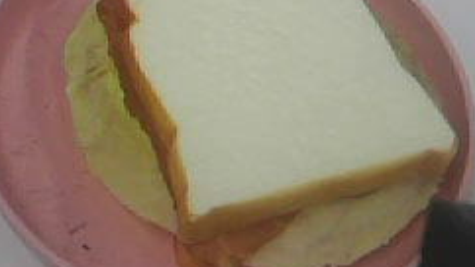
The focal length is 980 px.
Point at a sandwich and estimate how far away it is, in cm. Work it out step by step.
Position in the image: (250, 112)
Opposite edges: (141, 214), (366, 7)
Span in pixels = sqrt((366 - 141)^2 + (214 - 7)^2) = 306 px
True span: about 12.5 cm
Distance = focal length * true span / span in pixels = 980 * 12.5 / 306 = 40.0 cm
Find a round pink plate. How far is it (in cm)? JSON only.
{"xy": [59, 207], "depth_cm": 39.2}
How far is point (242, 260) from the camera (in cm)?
36.4
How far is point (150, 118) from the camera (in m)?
0.377
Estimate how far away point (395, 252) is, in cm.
37.3
